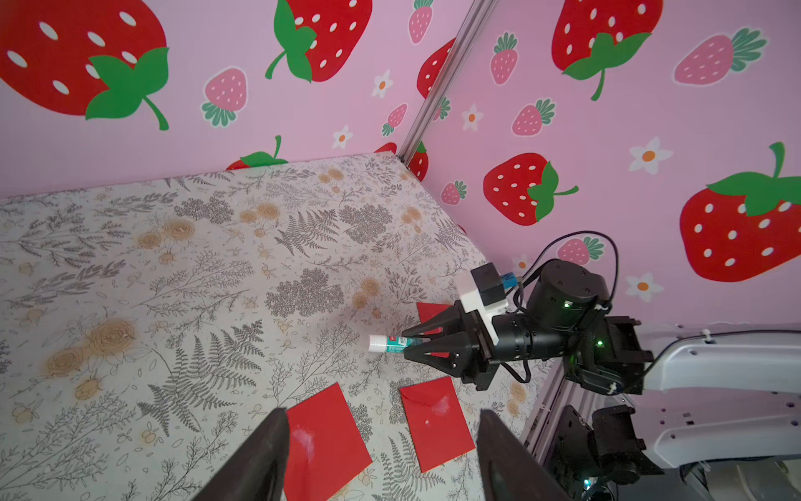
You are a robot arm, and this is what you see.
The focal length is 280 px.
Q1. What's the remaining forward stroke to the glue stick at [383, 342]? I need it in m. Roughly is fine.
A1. It's 0.21 m.

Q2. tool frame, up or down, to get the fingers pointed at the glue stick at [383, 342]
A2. Move the gripper down.

